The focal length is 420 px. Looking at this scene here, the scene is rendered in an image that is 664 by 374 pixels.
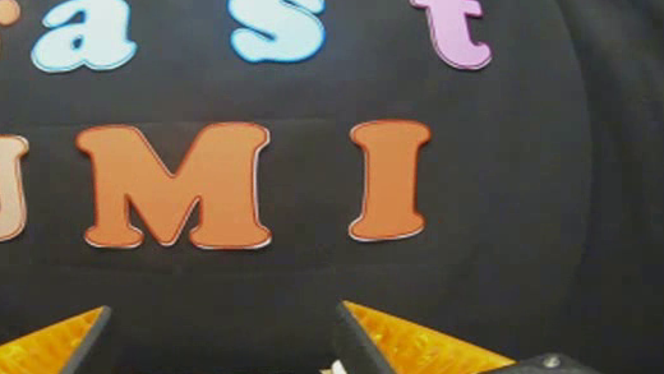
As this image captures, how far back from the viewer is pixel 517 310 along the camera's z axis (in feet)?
3.321

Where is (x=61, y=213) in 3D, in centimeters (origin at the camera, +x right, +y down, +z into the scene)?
(-56.2, 7.2, 74.8)

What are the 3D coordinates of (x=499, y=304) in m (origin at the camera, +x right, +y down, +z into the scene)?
(0.454, 0.343, 0.994)

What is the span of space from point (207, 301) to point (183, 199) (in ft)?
0.855

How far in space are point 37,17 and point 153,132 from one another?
1.415 ft

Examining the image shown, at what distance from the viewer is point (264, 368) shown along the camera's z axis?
2.885 ft

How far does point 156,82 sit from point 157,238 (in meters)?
0.370

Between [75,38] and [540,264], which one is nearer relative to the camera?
[75,38]

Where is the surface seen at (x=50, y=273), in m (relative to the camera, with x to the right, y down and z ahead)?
(-0.607, 0.235, 0.755)

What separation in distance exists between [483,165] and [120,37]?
0.863 metres

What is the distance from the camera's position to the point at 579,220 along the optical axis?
1016 millimetres

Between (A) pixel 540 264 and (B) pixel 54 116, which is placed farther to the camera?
(A) pixel 540 264

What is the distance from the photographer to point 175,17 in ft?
2.488

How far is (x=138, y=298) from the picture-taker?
80.3cm

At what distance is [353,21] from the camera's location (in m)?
0.843

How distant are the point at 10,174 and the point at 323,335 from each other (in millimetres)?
817

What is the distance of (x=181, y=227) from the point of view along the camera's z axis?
80.3 cm

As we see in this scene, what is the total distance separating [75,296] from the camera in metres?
0.772

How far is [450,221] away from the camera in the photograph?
930 mm

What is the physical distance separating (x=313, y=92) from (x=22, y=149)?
0.645 m
